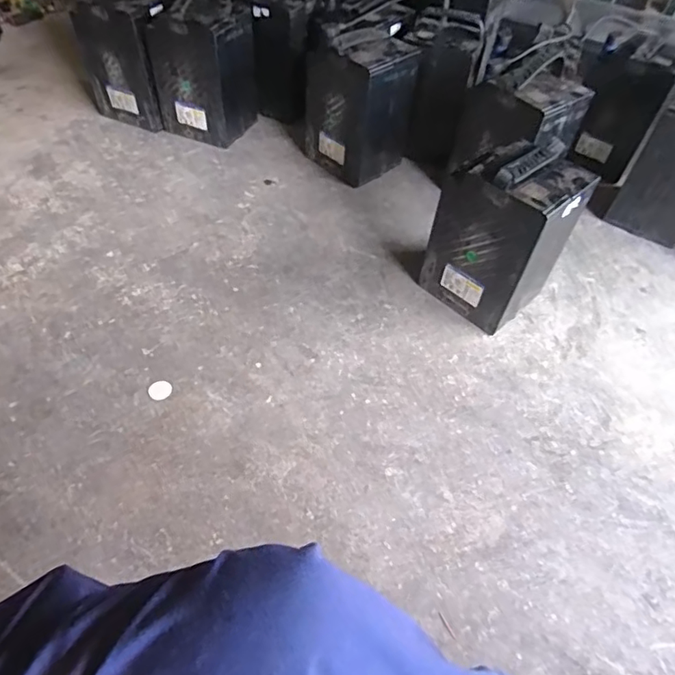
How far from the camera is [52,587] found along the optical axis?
36.0cm

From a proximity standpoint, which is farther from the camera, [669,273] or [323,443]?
[669,273]

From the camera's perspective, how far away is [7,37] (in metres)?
1.496

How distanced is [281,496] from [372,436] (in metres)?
0.161

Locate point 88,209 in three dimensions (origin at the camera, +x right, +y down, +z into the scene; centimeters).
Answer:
(-51.2, -26.4, 104.7)

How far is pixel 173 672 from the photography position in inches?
11.05

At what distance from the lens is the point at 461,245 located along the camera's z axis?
840 mm

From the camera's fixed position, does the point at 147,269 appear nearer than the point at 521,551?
No

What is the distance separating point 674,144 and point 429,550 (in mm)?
875

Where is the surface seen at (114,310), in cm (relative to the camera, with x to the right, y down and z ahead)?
(-38.6, -4.7, 88.2)

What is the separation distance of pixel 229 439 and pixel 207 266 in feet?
1.230

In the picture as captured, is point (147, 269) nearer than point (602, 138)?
Yes

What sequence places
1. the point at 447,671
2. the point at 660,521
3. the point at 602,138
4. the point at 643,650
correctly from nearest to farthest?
the point at 447,671
the point at 643,650
the point at 660,521
the point at 602,138

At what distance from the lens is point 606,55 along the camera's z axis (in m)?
1.090

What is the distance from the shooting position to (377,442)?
2.477 ft

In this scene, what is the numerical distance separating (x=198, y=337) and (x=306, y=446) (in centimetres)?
27.2

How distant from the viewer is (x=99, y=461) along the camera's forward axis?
716mm

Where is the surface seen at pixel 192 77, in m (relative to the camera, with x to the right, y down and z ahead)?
(-0.318, -0.570, 1.112)

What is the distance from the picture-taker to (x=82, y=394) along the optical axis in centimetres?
77.0

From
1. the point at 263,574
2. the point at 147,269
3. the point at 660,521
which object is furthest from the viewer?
the point at 147,269

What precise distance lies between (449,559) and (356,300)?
0.465 meters

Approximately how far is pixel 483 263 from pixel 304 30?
77.1cm

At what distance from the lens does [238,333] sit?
0.871 m
